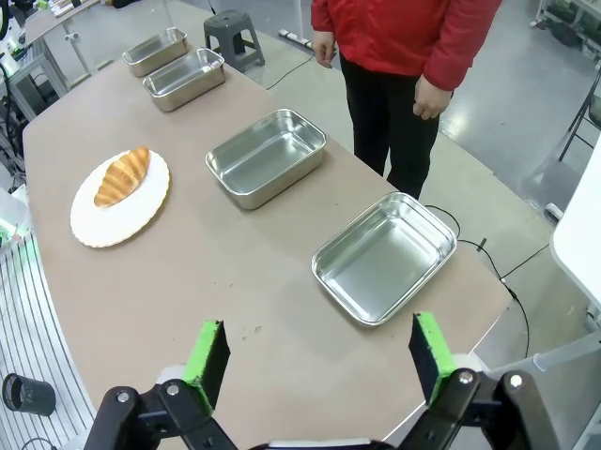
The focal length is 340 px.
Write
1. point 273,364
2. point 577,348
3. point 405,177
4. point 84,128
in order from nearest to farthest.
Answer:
point 273,364
point 577,348
point 84,128
point 405,177

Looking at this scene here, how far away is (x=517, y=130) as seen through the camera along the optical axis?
1801mm

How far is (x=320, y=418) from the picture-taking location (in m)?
0.382

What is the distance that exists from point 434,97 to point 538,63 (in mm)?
2675

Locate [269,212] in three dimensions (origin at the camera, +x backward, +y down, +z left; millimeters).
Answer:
(-543, -32, 50)

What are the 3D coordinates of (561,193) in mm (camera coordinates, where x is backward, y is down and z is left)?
(-1538, -222, -1498)

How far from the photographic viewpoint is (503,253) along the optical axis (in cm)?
140.3

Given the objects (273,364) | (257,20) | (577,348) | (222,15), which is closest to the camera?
(273,364)

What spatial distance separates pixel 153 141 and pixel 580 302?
183.8cm

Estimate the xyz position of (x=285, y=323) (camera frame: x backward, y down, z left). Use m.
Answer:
(-0.450, 0.125, 0.022)

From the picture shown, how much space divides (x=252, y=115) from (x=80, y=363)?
0.567 metres

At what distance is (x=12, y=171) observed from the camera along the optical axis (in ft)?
5.416

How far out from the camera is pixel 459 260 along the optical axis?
1.555 ft

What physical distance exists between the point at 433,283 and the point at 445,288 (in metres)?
0.020

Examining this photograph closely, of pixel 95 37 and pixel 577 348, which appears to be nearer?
pixel 577 348

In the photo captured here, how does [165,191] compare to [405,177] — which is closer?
[165,191]

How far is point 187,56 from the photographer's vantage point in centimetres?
73.9

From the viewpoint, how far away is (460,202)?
1563 mm

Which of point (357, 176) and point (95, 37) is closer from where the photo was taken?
point (357, 176)

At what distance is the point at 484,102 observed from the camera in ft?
6.377

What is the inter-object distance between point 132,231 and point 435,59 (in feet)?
2.256

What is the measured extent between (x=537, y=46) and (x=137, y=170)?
366.8 cm

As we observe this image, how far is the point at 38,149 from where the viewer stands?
0.714 m
